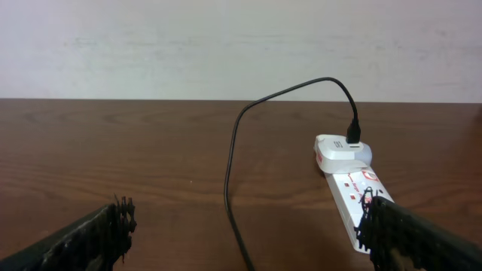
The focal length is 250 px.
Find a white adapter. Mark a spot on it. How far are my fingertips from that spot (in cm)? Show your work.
Where the fingertips would meet: pixel (238, 224), depth ~ 9.5 cm
White adapter: pixel (343, 158), depth ~ 32.4 cm
Forward = object depth - fingertip depth = 32.4 - 9.5 = 22.9 cm
Right of the fingertips ~ 14.0 cm
Down from the fingertips ~ -0.3 cm
Straight-line distance = sqrt(forward**2 + right**2 + down**2) = sqrt(22.9**2 + 14.0**2 + (-0.3)**2) = 26.8 cm
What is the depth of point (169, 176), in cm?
37.1
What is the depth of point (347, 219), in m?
0.28
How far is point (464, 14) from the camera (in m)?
0.50
